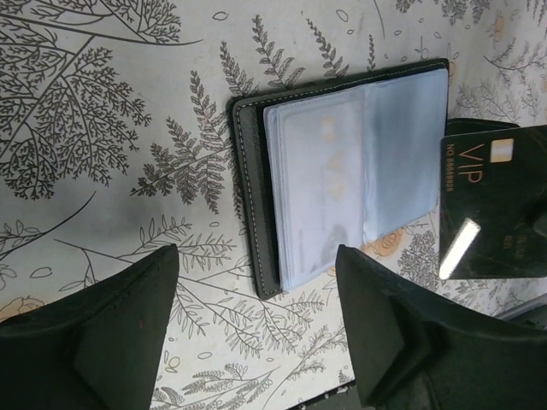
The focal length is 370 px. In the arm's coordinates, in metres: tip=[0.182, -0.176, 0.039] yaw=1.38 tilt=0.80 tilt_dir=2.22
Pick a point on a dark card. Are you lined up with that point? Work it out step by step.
Dark card: pixel (499, 200)
Going straight down, the gripper lands at: (221, 231)
Offset right in the picture ~ 0.119 m
Offset up in the picture ~ 0.013 m
Picture right, in the arm's axes = (cos(yaw), sin(yaw)) = (cos(1.38), sin(1.38)) = (0.190, 0.982)
Picture up, in the arm's axes = (-sin(yaw), cos(yaw)) = (-0.982, 0.190)
Move = offset right * picture right + offset up * picture up = 0.119 * (0.190, 0.982) + 0.013 * (-0.982, 0.190) = (0.010, 0.119) m
Target = tip + move = (0.182, -0.176) + (0.010, 0.119) = (0.192, -0.057) m
Length of the move = sqrt(0.010**2 + 0.119**2) = 0.119 m
Lined up (within 0.02 m)? 0.119 >= 0.02, so no
